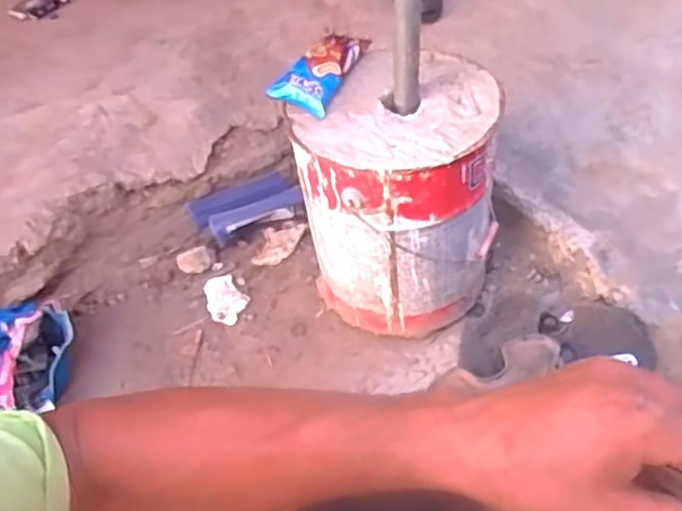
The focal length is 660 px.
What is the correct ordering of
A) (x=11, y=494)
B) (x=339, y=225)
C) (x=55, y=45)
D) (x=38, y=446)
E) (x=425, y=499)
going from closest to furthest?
(x=11, y=494) → (x=38, y=446) → (x=425, y=499) → (x=339, y=225) → (x=55, y=45)

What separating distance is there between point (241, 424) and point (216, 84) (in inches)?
42.87

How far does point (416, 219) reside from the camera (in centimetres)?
86.8

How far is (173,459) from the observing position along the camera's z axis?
1.186 ft

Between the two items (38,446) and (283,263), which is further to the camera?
(283,263)

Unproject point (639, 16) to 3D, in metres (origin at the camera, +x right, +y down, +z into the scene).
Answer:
(0.641, -0.512, 1.392)

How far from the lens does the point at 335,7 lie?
1.444 metres

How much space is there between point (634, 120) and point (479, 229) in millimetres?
440

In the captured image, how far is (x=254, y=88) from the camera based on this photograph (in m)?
1.344

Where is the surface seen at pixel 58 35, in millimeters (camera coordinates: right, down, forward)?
(-562, -440, 1445)

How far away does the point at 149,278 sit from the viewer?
1274 millimetres

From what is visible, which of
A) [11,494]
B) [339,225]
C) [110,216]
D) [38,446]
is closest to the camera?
[11,494]

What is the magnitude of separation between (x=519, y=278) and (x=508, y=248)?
0.071 metres

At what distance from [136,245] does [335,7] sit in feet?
2.110

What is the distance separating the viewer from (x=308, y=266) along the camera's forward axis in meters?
1.223

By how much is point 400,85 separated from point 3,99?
77.4cm

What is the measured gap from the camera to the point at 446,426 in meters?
0.308

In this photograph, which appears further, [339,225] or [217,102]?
[217,102]

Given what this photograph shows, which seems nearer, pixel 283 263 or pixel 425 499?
pixel 425 499

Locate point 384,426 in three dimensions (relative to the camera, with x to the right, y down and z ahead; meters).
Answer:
(0.022, 0.084, 0.319)

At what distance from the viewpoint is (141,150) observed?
1259mm

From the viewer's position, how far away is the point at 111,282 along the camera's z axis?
1.276 m

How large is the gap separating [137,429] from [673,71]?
4.179 ft
